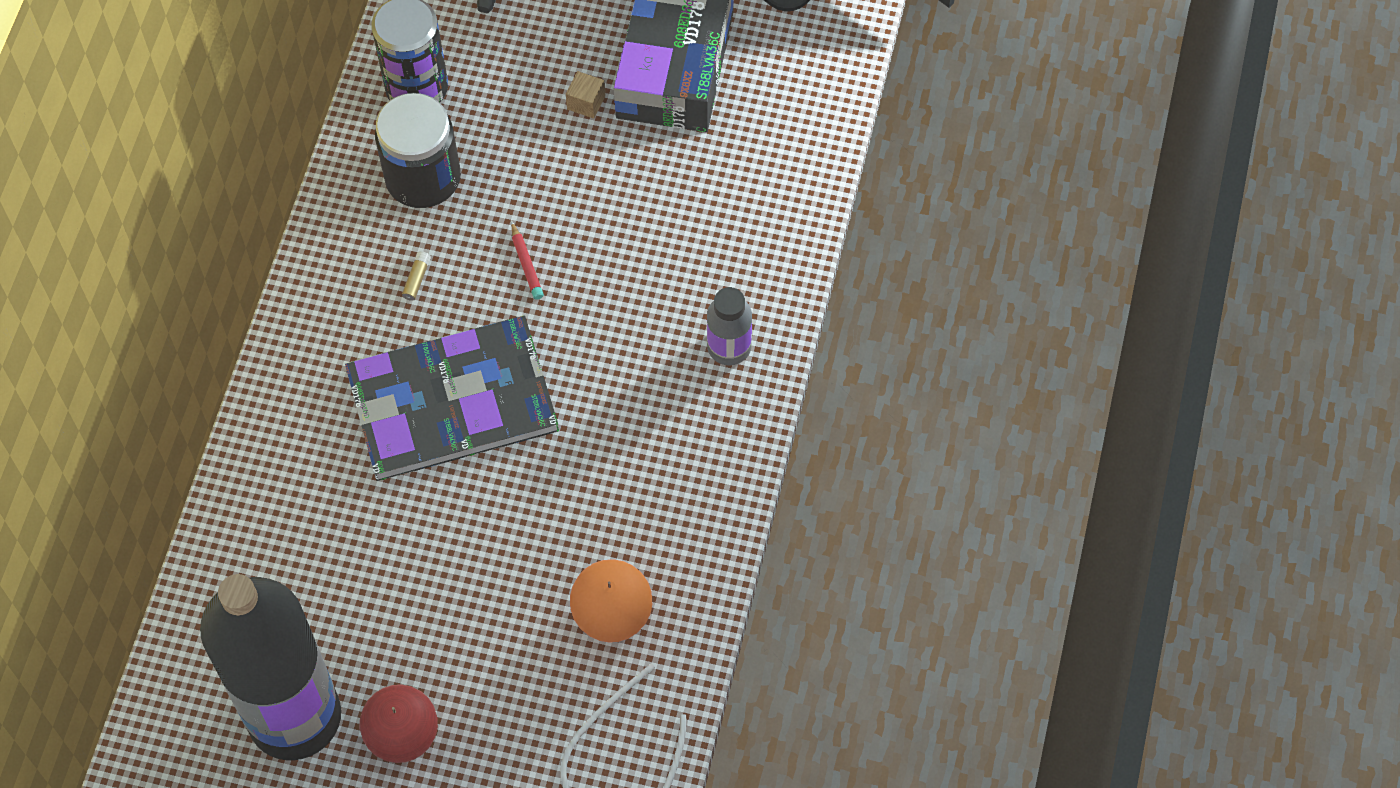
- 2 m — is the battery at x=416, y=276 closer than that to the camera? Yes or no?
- no
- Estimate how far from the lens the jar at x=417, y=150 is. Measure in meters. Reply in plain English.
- Measured from the camera, the jar at x=417, y=150 is 2.53 m away.
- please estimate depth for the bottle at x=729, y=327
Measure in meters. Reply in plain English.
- The bottle at x=729, y=327 is at a depth of 2.47 m.
